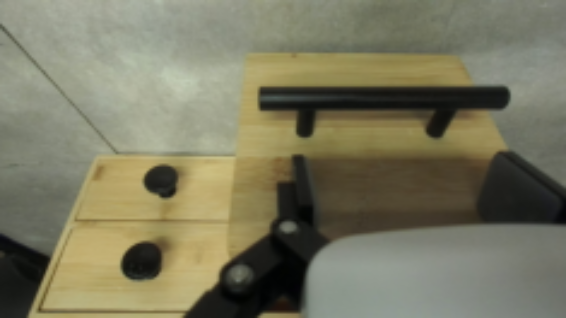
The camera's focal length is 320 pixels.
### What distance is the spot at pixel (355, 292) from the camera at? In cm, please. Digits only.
6.9

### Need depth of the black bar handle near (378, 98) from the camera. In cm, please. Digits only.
16.4

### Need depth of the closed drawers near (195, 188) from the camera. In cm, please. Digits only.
32.5

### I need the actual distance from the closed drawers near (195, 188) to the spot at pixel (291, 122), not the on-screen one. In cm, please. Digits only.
17.6

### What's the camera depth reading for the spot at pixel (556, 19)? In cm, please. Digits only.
21.3

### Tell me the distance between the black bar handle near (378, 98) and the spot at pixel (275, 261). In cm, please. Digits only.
10.4

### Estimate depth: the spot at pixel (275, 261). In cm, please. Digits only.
10.0

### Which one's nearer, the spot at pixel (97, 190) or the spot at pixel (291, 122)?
spot at pixel (291, 122)

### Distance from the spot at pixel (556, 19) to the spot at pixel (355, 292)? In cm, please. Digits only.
25.4

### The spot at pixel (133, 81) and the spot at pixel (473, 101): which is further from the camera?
spot at pixel (133, 81)

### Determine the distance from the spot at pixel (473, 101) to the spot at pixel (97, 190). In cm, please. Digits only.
33.0

